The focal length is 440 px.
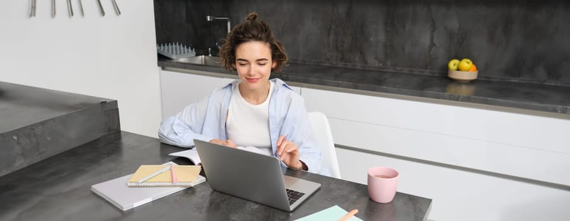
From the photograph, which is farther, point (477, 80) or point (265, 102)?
point (477, 80)

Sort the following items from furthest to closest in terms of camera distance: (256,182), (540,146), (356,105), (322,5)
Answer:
(322,5) > (356,105) > (540,146) > (256,182)

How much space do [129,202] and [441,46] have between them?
218 cm

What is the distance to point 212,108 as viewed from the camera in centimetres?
167

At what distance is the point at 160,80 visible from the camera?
3047mm

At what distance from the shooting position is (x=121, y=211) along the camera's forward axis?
1.05 meters

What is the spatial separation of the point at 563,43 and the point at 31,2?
2.71m

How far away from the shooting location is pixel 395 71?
113 inches

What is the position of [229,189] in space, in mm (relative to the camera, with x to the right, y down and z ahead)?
(-140, 199, 1124)

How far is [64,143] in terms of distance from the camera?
141cm

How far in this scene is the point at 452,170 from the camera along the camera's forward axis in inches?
89.5

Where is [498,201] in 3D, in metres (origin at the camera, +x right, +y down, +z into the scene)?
(1.05, 0.45, 2.19)

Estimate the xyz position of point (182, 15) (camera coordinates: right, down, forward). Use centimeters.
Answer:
(-82, -76, 356)

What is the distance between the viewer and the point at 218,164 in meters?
1.09

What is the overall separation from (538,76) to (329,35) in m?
1.28

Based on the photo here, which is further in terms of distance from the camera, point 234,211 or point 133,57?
point 133,57

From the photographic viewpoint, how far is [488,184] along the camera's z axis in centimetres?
220

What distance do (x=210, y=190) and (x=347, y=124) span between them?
4.65 feet

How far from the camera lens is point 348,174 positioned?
2580 millimetres

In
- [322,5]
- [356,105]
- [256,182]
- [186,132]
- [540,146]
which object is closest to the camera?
[256,182]

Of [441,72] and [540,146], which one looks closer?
[540,146]

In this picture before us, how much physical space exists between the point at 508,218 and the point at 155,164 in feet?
5.81

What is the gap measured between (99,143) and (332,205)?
0.85m
